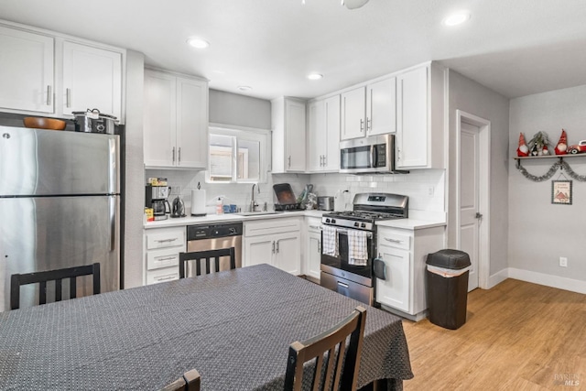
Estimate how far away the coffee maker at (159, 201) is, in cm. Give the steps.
Edges: (158, 185), (158, 217)
Physical size ~ 34.1 cm
Size in the image = 217 - 185 = 32 px
Focal length ~ 310 px
Depth = focal length * physical size / size in the image = 310 * 34.1 / 32 = 330.3 cm
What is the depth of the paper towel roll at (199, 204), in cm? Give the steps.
Edges: (198, 188), (198, 216)
Physical size ~ 31.7 cm
Size in the image = 216 - 188 = 28 px
Depth = focal length * physical size / size in the image = 310 * 31.7 / 28 = 351.0 cm
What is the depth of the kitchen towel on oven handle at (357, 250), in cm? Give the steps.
Edges: (357, 230), (358, 265)
Physical size ~ 36.5 cm
Size in the image = sqrt((358 - 357)**2 + (265 - 230)**2) = 35 px
Depth = focal length * physical size / size in the image = 310 * 36.5 / 35 = 323.3 cm
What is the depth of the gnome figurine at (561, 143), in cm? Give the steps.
Edges: (562, 129), (560, 155)
Physical size ~ 31.7 cm
Size in the image = sqrt((562 - 560)**2 + (155 - 129)**2) = 26 px
Depth = focal length * physical size / size in the image = 310 * 31.7 / 26 = 378.0 cm
